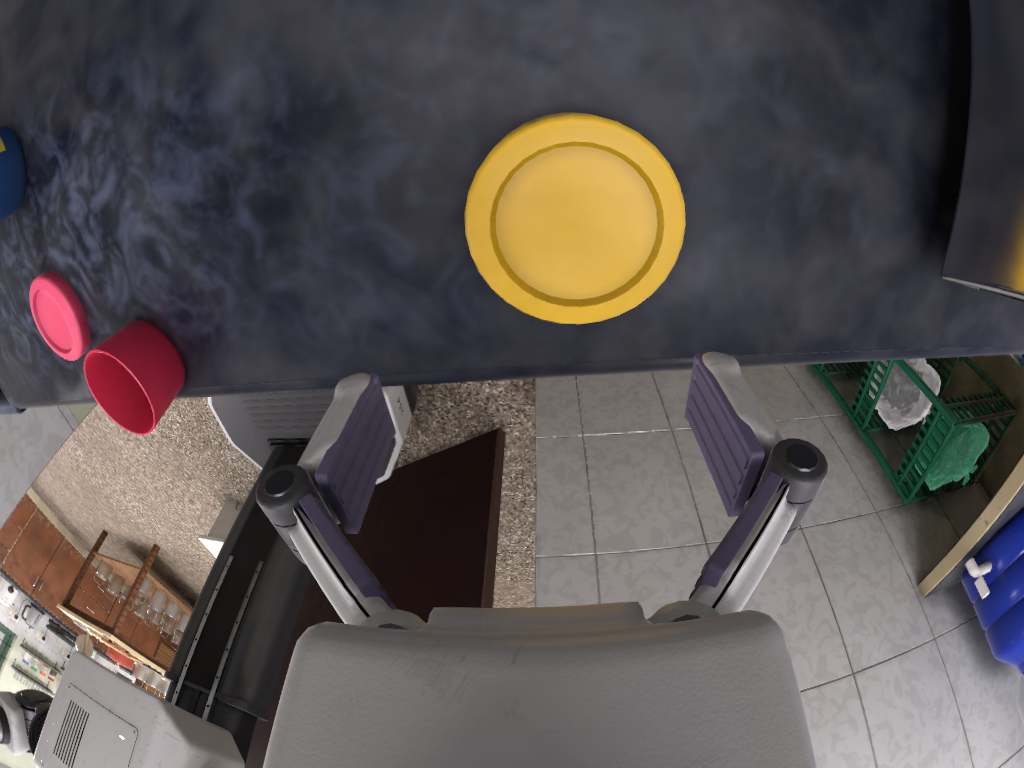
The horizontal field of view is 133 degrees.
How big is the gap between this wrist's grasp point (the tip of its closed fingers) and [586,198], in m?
0.073

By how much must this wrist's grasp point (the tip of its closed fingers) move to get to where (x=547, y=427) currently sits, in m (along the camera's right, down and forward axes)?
(0.072, 0.094, 0.847)

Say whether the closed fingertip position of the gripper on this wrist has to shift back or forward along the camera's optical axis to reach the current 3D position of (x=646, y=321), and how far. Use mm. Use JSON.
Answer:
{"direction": "forward", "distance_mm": 69}

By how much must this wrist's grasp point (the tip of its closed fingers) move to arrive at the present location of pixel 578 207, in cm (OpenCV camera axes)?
(1.6, -6.7, 1.4)

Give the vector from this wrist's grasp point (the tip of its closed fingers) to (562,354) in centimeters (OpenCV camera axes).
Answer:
(1.7, -1.8, 8.2)

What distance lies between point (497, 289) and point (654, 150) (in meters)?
0.080

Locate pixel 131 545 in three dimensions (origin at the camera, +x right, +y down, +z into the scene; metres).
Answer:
(-2.826, 1.199, 2.262)

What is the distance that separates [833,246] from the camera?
0.172 m

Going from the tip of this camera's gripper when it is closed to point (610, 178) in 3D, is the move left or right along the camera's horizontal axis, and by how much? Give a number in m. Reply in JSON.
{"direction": "right", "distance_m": 0.027}

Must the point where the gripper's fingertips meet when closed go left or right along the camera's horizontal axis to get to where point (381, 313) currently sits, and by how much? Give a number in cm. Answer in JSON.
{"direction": "left", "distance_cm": 7.2}

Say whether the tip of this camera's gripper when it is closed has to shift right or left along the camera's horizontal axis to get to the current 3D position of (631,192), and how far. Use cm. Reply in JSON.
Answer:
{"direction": "right", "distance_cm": 3.5}

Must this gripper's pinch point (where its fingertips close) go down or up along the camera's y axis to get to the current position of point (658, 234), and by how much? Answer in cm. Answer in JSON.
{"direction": "up", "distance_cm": 5.9}

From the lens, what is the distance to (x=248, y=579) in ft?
2.347

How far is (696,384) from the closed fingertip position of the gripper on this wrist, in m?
0.049

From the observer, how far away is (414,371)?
22.8cm

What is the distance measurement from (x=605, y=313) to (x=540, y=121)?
3.11 inches

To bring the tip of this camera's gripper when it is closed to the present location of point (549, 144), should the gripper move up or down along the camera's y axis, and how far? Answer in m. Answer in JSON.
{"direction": "up", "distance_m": 0.084}

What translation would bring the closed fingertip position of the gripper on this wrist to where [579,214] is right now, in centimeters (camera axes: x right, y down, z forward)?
(1.7, -6.5, 1.6)

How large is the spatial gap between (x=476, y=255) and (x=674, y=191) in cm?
7.8

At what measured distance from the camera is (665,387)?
105.4cm
